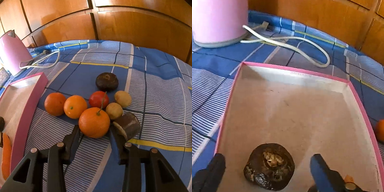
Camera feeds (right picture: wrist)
the dark brown round fruit at pixel (269, 166) grasp width ... 5 cm.
3D dist the dark brown round fruit at pixel (269, 166) to the pink-rimmed tray at pixel (363, 111) ... 16 cm.
the pink-rimmed tray at pixel (363, 111)/the dark brown round fruit at pixel (269, 166) farther from lens ... The pink-rimmed tray.
